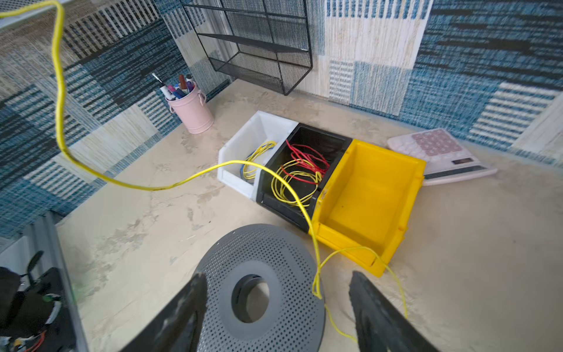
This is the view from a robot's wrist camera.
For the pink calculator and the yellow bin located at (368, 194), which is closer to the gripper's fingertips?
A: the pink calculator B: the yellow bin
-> B
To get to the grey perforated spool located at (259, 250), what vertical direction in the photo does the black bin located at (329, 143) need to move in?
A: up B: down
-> B
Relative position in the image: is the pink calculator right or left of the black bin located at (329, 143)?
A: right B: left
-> A
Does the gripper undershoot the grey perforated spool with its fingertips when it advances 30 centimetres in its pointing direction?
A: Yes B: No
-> B
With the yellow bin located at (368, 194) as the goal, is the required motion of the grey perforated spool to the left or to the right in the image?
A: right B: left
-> A
